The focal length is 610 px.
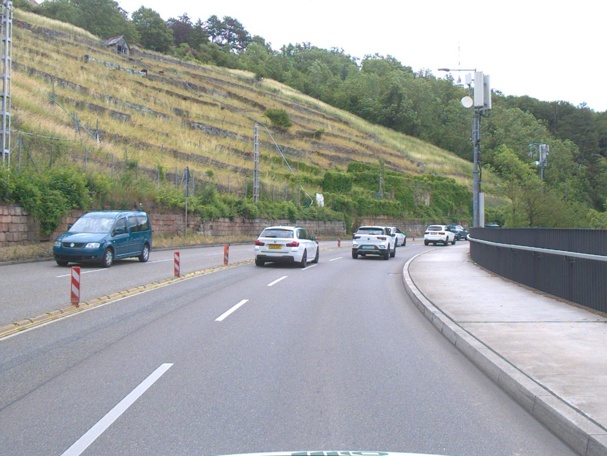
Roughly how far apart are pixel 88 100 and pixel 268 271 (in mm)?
44565

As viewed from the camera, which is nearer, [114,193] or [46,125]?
[114,193]

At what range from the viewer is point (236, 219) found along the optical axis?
42.6 meters

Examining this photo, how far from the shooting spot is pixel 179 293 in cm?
1386

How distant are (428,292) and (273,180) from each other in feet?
160

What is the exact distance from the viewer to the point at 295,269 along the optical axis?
21.7m

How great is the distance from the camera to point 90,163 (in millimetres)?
32505

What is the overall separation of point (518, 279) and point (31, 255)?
52.2 ft

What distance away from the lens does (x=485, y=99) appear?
115 feet

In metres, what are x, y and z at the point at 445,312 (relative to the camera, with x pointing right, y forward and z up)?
(2.36, 10.20, -1.34)

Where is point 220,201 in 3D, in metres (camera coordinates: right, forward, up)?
(-5.60, 41.48, 1.73)

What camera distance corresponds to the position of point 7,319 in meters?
9.75

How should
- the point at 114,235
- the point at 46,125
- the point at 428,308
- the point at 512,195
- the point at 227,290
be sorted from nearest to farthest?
the point at 428,308 → the point at 227,290 → the point at 114,235 → the point at 46,125 → the point at 512,195

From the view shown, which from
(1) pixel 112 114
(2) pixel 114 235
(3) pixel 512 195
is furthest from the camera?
(1) pixel 112 114

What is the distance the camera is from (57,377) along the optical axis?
20.4 feet

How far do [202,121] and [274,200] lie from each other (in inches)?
839

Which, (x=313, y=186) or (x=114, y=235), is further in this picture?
(x=313, y=186)

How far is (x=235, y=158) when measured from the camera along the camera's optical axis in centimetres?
6236

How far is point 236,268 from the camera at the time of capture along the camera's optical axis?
21663 mm

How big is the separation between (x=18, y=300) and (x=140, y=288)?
2.63 metres

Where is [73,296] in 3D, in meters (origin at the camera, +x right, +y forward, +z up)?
(-4.79, 12.78, -1.35)

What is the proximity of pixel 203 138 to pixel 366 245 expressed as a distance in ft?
134
